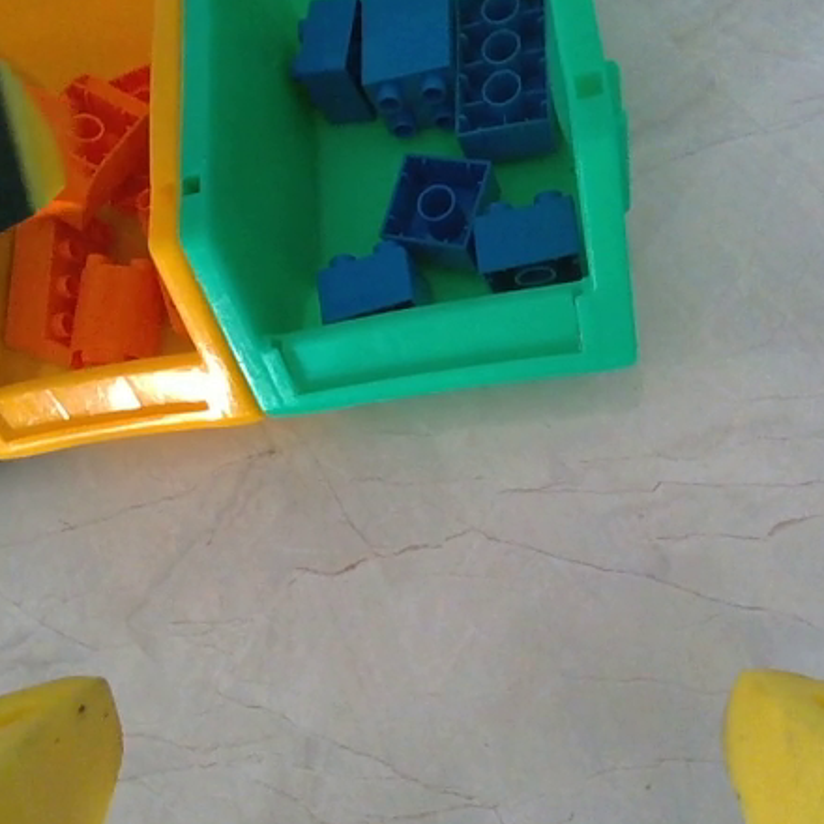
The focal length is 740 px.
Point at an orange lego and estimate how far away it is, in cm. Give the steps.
Position in the image: (118, 319)
Edge pixels: (78, 309), (164, 317)
Size in pixels = √((164 - 78)² + (317 - 309)²) = 86 px
Actual size ≈ 3.2 cm
Distance from the camera = focal length × actual size / size in pixels = 740 × 3.2 / 86 = 27.5 cm
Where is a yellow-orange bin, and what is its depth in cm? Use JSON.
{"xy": [14, 405], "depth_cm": 26.4}
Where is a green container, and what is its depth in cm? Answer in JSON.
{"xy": [285, 188], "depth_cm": 25.8}
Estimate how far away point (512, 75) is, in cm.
24.7
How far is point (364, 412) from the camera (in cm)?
26.8
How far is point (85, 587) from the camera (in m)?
0.294
